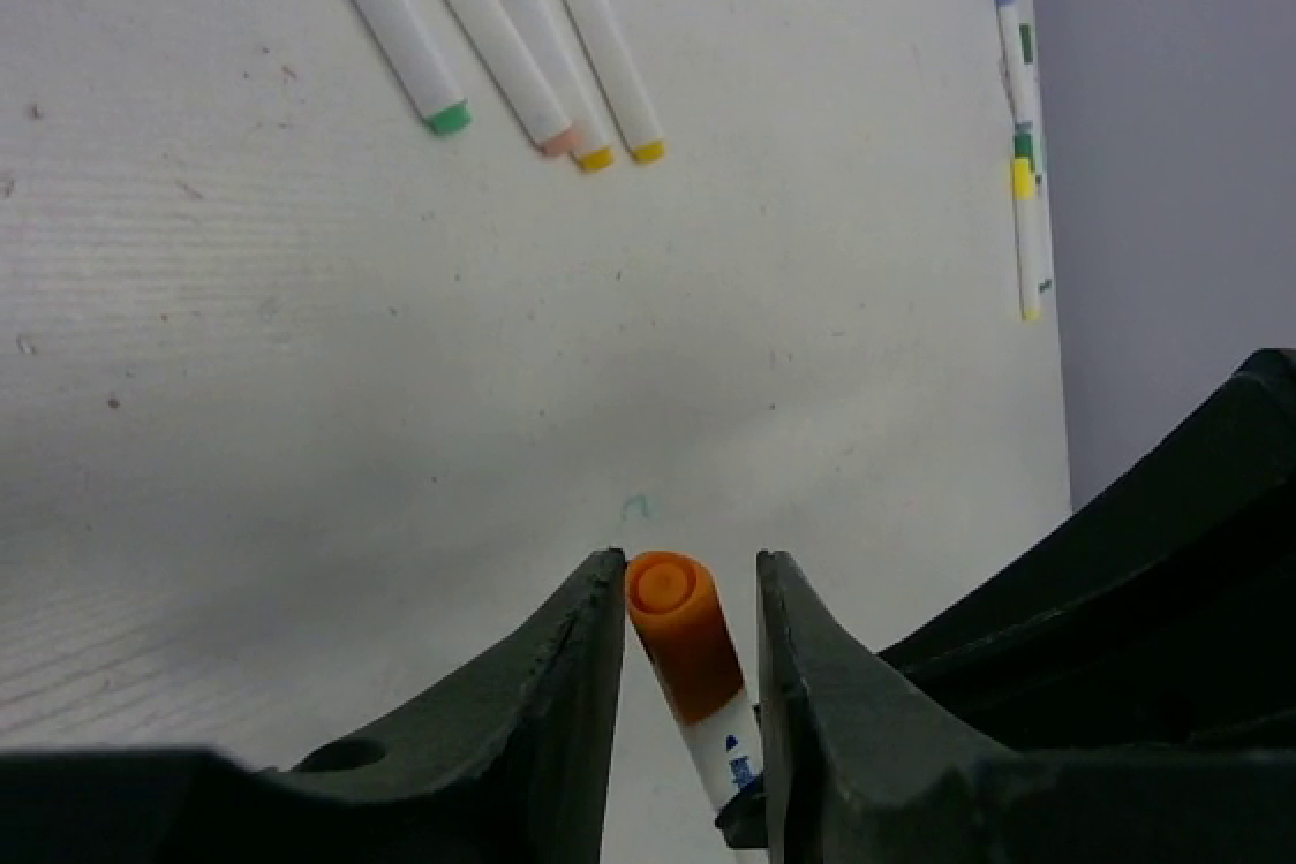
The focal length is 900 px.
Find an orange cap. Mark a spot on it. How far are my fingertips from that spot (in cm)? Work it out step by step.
Where the fingertips would meet: at (702, 559), depth ≈ 14.8 cm
Orange cap: at (674, 609), depth ≈ 12.0 cm
Ahead = object depth − fingertip depth = 12.0 − 14.8 = -2.8 cm
Right of the fingertips ≈ -0.2 cm
Down from the fingertips ≈ 0.2 cm
Distance = √(ahead² + right² + down²) = √((-2.8)² + (-0.2)² + 0.2²) = 2.8 cm
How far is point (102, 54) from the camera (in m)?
0.18
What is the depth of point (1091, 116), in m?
0.77
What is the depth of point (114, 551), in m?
0.18
